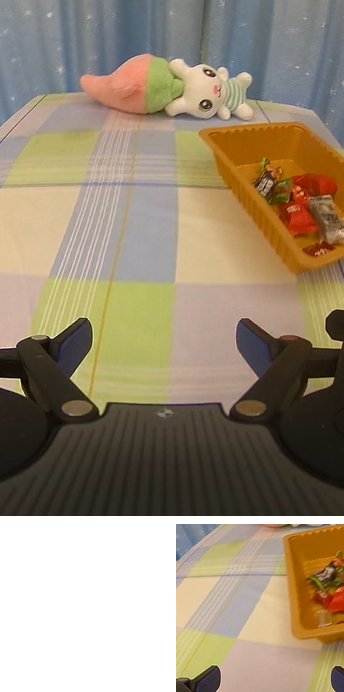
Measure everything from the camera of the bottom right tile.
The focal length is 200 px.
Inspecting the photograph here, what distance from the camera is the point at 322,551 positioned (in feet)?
1.35

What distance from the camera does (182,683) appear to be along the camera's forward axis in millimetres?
86

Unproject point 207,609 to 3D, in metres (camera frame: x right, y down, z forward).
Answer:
(-0.117, 0.001, 0.435)

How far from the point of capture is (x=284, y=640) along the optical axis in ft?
1.02

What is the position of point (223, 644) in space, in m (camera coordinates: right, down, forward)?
(-0.066, 0.064, 0.348)

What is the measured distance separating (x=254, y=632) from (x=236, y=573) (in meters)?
0.21

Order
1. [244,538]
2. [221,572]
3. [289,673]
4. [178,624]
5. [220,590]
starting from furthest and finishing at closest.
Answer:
[244,538] > [221,572] > [220,590] > [178,624] > [289,673]

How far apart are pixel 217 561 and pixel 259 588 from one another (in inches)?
8.78

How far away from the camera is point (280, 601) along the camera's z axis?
37.7 centimetres

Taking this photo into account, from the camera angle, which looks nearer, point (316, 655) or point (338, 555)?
point (316, 655)

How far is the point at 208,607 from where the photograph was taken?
0.44 meters

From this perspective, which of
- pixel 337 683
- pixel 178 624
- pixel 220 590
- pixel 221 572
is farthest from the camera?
pixel 221 572

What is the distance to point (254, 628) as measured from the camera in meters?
0.35

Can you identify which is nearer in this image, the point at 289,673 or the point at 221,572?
the point at 289,673

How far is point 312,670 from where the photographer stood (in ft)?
0.85

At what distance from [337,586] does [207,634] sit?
0.846 ft

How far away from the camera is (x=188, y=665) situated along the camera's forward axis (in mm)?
339

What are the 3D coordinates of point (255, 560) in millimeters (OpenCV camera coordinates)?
(-11, -122, 508)

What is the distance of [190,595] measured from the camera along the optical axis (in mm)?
499

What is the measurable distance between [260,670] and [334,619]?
14.1 cm

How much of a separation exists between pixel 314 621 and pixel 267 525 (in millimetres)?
441

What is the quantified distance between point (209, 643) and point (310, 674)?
0.19 metres

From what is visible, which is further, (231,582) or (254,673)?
(231,582)
